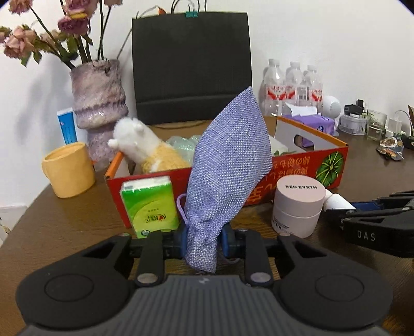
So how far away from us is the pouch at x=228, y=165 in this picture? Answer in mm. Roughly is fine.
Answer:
132
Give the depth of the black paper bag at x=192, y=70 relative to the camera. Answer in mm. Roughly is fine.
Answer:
361
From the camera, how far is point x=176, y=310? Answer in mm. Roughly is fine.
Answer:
44
